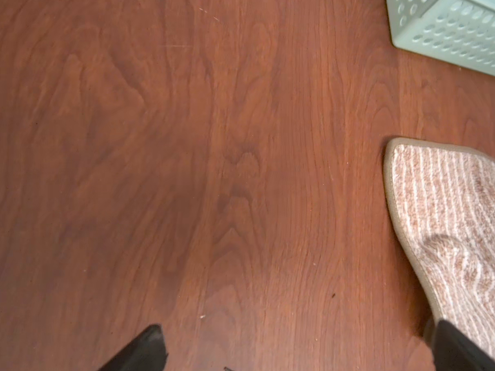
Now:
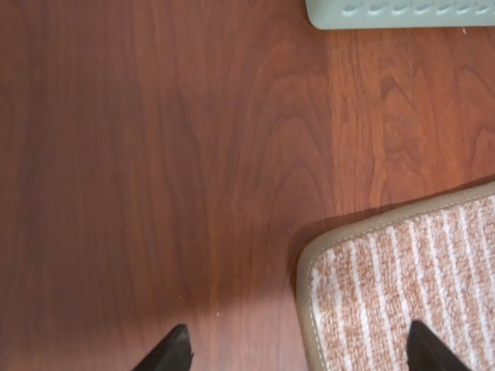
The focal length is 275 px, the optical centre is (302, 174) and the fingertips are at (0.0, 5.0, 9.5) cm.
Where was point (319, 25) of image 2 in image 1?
[396, 44]
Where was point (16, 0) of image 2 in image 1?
out of view
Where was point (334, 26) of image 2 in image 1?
[403, 46]
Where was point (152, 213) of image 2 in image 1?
[322, 106]
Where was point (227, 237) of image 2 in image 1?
[353, 128]
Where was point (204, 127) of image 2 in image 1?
[345, 75]
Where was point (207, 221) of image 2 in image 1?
[345, 118]
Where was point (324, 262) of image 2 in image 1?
[399, 149]
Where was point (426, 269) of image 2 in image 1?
[444, 176]
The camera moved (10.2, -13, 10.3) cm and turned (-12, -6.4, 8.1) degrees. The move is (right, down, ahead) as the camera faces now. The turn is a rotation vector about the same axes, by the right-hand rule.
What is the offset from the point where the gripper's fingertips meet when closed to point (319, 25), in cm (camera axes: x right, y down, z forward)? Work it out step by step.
Match in image 1: (396, 44)
Lens distortion: small
With the camera's turn undone = (396, 44) rotated by (12, 6.4, -8.1) degrees = (421, -62)
Disparity in x = 421 - 319 = 102 px
Pixels from centre = 421 - 302 = 119 px
Depth = (focal length * move right - pixels from centre * move ahead) / disparity = (275 * 10.2 - 119 * 10.3) / 102 = (2805 - 1225.7) / 102 = 1579.3 / 102 = 15.5 cm
Right of the camera ~ 1.0 cm
Down from the camera ~ -7.9 cm
Offset = (right, down, depth) - fingertips = (1.0, -7.9, 15.5) - (0.0, 5.0, 9.5) = (1.0, -12.9, 6.0) cm
Between the fingers? no
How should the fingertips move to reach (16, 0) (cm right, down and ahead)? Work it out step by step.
Match in image 1: out of view, so can't triangulate
Estimated depth ~ 11.9 cm
Right of the camera ~ -12.4 cm
Down from the camera ~ -7.1 cm
Offset = (right, down, depth) - fingertips = (-12.4, -7.1, 11.9) - (0.0, 5.0, 9.5) = (-12.4, -12.1, 2.4) cm
Between the fingers? no
